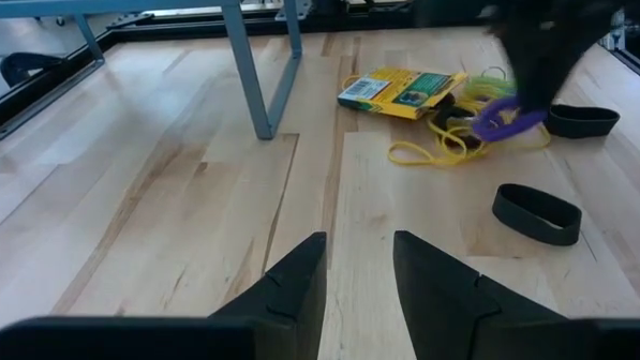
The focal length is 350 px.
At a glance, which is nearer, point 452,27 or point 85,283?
point 85,283

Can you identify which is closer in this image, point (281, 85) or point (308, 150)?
point (308, 150)

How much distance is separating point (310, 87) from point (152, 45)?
32.1 cm

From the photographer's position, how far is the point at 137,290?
0.734 ft

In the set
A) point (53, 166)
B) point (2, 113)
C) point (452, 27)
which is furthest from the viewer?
point (452, 27)

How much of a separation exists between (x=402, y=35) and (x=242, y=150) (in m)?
0.319

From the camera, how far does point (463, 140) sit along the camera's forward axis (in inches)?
11.64

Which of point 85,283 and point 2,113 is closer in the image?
point 85,283

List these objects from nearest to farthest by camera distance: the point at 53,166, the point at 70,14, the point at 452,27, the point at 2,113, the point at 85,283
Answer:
the point at 85,283
the point at 70,14
the point at 53,166
the point at 2,113
the point at 452,27

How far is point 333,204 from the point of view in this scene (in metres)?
0.265

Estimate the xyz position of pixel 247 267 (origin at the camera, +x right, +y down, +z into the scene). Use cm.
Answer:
(-4.8, 5.8, 23.0)

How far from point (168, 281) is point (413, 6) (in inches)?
19.39

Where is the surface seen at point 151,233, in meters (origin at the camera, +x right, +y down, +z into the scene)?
(-0.125, 0.039, 0.260)

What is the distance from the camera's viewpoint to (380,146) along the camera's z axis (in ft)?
1.029

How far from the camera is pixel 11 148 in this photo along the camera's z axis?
0.370 m

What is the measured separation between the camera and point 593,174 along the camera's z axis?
263mm

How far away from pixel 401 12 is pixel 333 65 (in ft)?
0.527

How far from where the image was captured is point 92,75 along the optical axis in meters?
0.498

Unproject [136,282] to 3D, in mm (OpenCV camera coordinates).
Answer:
(-120, 67, 229)

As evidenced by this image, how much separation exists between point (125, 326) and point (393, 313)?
18.3 centimetres

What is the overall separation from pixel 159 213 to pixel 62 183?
0.115 meters

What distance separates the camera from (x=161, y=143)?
1.152ft

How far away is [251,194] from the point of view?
0.927 feet
